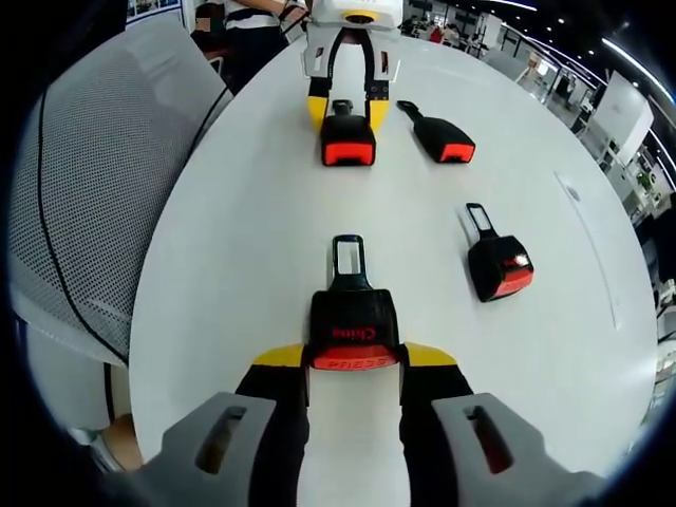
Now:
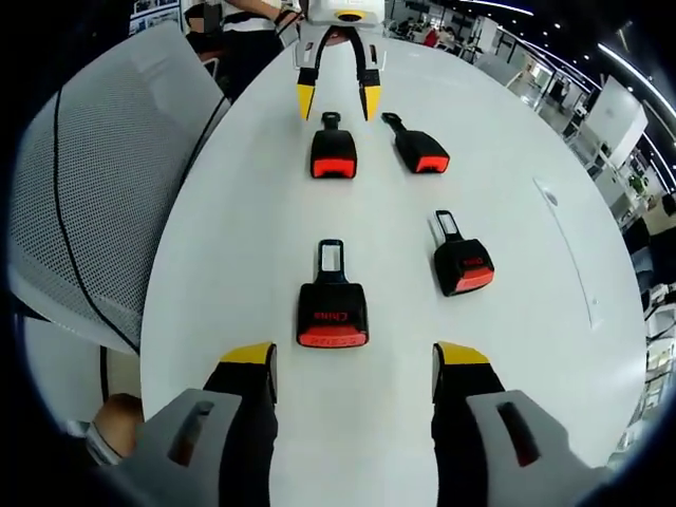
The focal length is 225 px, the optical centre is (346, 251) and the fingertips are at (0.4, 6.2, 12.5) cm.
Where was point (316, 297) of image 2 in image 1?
[332, 308]
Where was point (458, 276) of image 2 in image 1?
[499, 278]
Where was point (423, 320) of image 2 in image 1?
[459, 330]
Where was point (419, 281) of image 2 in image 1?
[453, 284]
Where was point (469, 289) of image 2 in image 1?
[509, 293]
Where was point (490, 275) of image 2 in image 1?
[529, 276]
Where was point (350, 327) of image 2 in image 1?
[377, 345]
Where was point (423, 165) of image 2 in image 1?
[447, 153]
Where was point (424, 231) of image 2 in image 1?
[453, 226]
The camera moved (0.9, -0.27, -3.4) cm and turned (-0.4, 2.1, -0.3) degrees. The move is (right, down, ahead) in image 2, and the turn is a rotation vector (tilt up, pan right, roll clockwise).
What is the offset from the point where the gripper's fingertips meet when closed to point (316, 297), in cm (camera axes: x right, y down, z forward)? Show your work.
In image 1: (332, 308)
Lens distortion: small
Corrected for the turn = (332, 308) rotated by (0.4, -2.1, 0.3) degrees = (323, 306)
Disparity in y = 306 - 297 = 9 px, too small to triangulate
Depth by eye ≈ 15.2 cm
Right of the camera = (x - centre x) × depth / focal length = (316 - 346) × 15.2 / 225 = -2.0 cm
Down from the camera = (y - centre y) × depth / focal length = (297 - 251) × 15.2 / 225 = 3.1 cm
Offset = (right, down, depth) - fingertips = (-2.0, 3.1, 15.2) - (0.4, 6.2, 12.5) = (-2.4, -3.1, 2.7) cm
Between the fingers? no
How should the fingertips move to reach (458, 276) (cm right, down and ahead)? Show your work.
In image 1: (499, 278)
Lens distortion: too large to triangulate
Depth by eye ≈ 16.9 cm
Right of the camera ≈ 9.3 cm
Down from the camera ≈ 2.0 cm
Offset = (right, down, depth) - fingertips = (9.3, 2.0, 16.9) - (0.4, 6.2, 12.5) = (8.9, -4.2, 4.4) cm
Between the fingers? no
